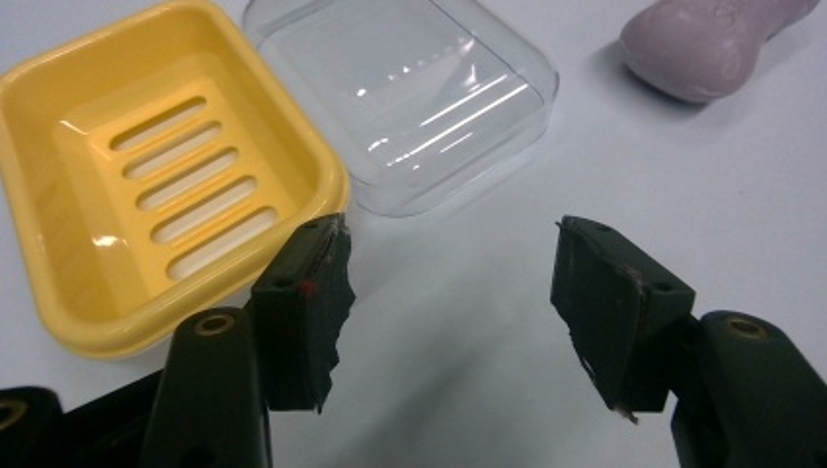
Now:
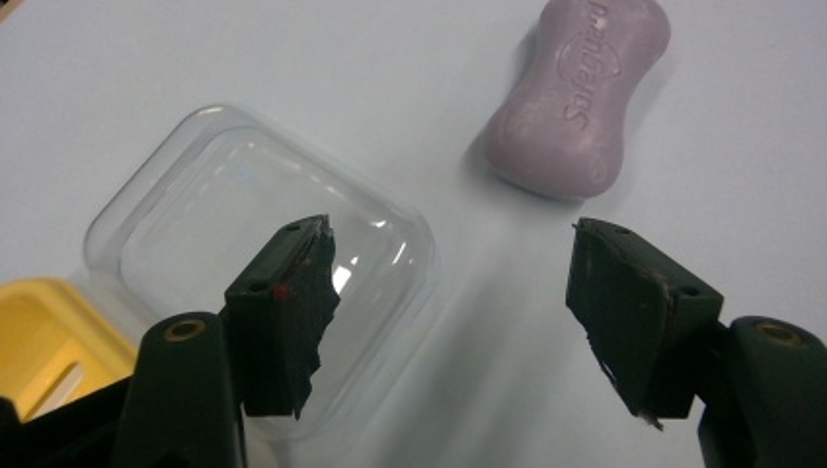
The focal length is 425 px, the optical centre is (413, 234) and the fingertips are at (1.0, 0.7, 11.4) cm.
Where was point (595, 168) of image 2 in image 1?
[730, 62]
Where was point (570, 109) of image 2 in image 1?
[721, 9]
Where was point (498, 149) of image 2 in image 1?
[641, 29]
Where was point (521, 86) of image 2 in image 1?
out of view
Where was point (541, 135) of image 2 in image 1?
[687, 23]
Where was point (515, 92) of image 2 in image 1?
out of view
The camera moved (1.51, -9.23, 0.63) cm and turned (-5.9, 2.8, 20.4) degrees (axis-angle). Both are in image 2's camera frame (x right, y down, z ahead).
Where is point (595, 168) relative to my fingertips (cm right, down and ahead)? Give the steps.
In image 1: (730, 62)
Lens distortion: small
Without the rotation = (730, 62) rotated by (5.9, -2.8, -20.4) degrees = (629, -86)
Parallax in y = -86 - 168 = -254 px
Pixels from centre = -86 - 234 = -320 px
Depth = (focal length × move down - pixels from centre × move ahead) / parallax = (425 × (-9.23) - (-320) × 0.63) / (-254) = (-3922.75 - (-201.6)) / (-254) = -3721.15 / (-254) = 14.7 cm
Right of the camera = (x - centre x) × depth / focal length = (595 - 413) × 14.7 / 425 = 6.3 cm
Down from the camera = (y - centre y) × depth / focal length = (168 - 234) × 14.7 / 425 = -2.3 cm
Offset = (right, down, depth) - fingertips = (6.3, -2.3, 14.7) - (1.0, 0.7, 11.4) = (5.3, -3.0, 3.3) cm
Between the fingers? no
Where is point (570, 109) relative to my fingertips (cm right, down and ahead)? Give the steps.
In image 1: (721, 9)
Lens distortion: small
Without the rotation = (721, 9) rotated by (5.9, -2.8, -20.4) degrees = (604, -139)
Parallax in y = -139 - 109 = -248 px
Pixels from centre = -139 - 234 = -373 px
Depth = (focal length × move down - pixels from centre × move ahead) / parallax = (425 × (-9.23) - (-373) × 0.63) / (-248) = (-3922.75 - (-234.99)) / (-248) = -3687.76 / (-248) = 14.9 cm
Right of the camera = (x - centre x) × depth / focal length = (570 - 413) × 14.9 / 425 = 5.5 cm
Down from the camera = (y - centre y) × depth / focal length = (109 - 234) × 14.9 / 425 = -4.4 cm
Offset = (right, down, depth) - fingertips = (5.5, -4.4, 14.9) - (1.0, 0.7, 11.4) = (4.5, -5.1, 3.5) cm
Between the fingers? no
